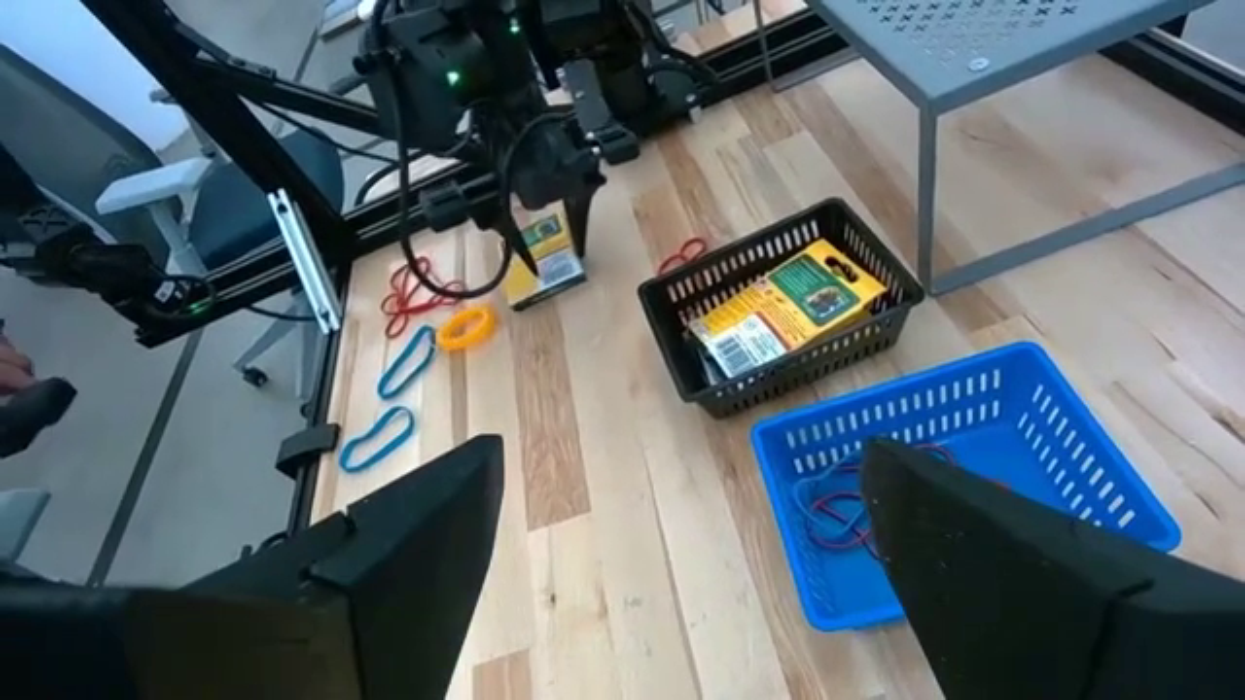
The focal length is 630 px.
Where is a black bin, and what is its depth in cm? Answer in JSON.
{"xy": [693, 288], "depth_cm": 45.4}
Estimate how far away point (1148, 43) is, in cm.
47.8
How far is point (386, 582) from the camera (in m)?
0.065
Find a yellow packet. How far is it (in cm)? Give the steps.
Pixel: (819, 290)
Endpoints: (715, 360), (856, 267)
Span in the image = sqrt((856 - 715)^2 + (360 - 267)^2) = 169 px
Physical span: about 11.4 cm
Distance = focal length * physical span / span in the image = 630 * 11.4 / 169 = 42.5 cm
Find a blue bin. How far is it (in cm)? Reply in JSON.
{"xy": [993, 405], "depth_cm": 34.7}
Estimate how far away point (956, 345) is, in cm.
39.8
